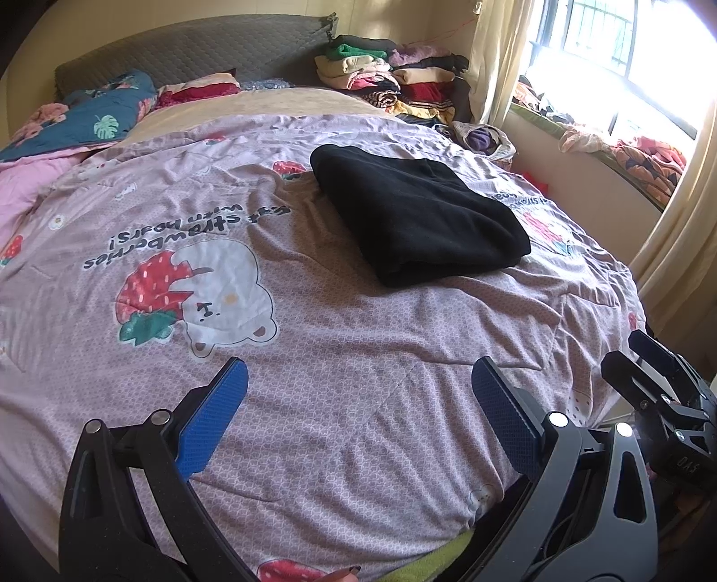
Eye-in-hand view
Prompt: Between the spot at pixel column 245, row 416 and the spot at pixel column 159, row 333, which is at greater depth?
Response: That's the spot at pixel column 159, row 333.

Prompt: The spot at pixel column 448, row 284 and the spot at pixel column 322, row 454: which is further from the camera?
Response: It's the spot at pixel column 448, row 284.

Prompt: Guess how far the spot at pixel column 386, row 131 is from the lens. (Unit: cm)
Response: It's roughly 66.7 cm from the lens.

